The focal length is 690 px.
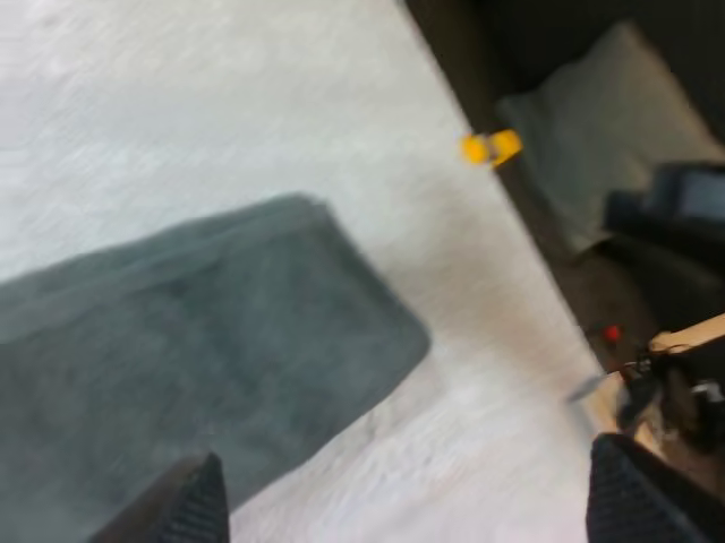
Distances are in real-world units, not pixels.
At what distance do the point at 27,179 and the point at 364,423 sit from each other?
208 mm

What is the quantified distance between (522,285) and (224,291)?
290mm

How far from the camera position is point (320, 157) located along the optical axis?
45.8 cm

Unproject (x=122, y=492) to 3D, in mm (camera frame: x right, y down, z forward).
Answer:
(-103, 85, 283)

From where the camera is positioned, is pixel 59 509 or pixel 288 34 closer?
pixel 59 509

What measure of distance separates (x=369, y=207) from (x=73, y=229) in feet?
0.68

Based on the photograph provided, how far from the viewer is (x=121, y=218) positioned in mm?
336

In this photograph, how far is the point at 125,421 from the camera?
296 millimetres

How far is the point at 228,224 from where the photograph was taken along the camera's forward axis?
1.246ft

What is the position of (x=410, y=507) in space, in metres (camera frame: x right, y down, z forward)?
(0.018, 0.124, 0.383)

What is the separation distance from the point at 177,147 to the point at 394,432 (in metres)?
0.20

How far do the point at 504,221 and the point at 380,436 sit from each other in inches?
10.79

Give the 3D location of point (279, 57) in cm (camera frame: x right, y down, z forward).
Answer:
(-6.6, -15.3, 46.9)

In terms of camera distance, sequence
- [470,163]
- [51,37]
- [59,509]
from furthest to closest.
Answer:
[470,163], [51,37], [59,509]

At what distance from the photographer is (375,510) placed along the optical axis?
1.198 ft

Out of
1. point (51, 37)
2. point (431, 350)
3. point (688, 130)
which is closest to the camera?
point (51, 37)

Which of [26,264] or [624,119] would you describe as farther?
[624,119]

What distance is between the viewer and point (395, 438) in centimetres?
39.7

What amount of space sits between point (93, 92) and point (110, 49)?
1.33 inches

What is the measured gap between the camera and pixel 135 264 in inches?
13.02

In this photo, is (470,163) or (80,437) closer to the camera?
(80,437)

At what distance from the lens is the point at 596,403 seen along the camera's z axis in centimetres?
56.6

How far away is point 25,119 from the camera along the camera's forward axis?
0.32 meters
